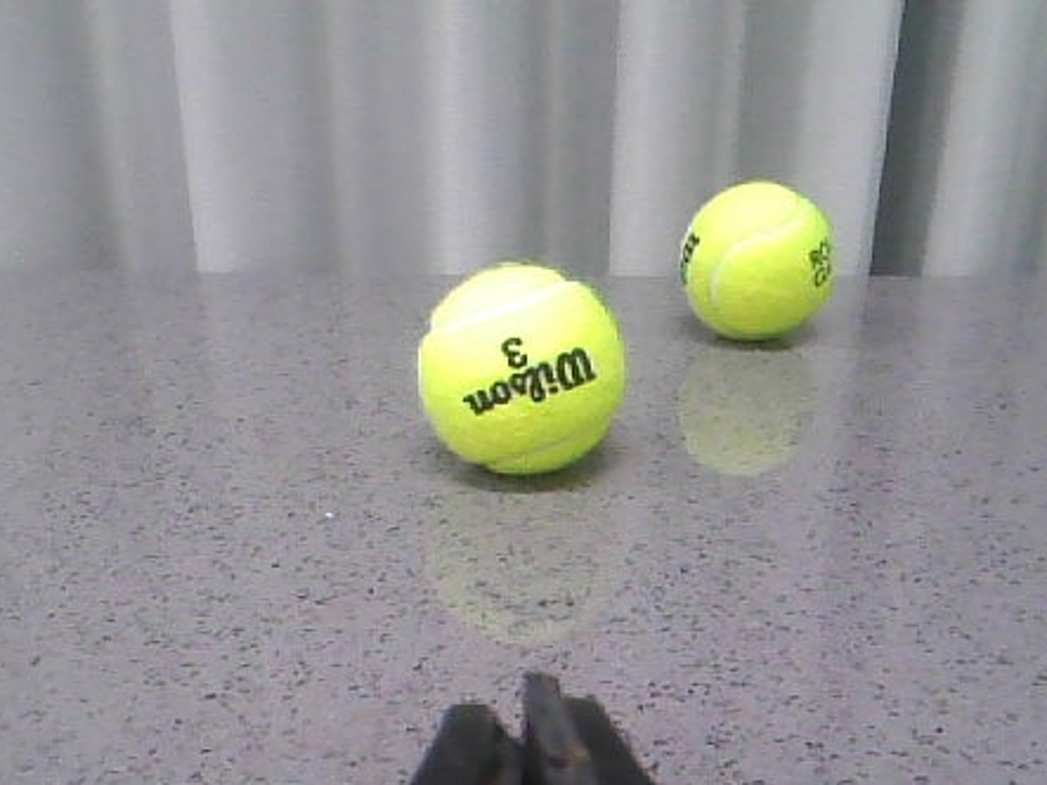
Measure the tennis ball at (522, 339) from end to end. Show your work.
True span ≈ 6.7 cm
Edge pixels: (522, 266), (522, 474)
Apparent span = 474 - 266 = 208 px
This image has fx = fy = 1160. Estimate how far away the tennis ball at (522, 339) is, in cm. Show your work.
Depth = focal length · true span / apparent span = 1160 · 6.7 / 208 = 37.4 cm
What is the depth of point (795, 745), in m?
0.25
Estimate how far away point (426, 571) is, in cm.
33.0
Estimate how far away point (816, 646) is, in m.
0.29
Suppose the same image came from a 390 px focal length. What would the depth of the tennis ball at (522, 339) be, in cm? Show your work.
Depth = focal length · true span / apparent span = 390 · 6.7 / 208 = 12.6 cm
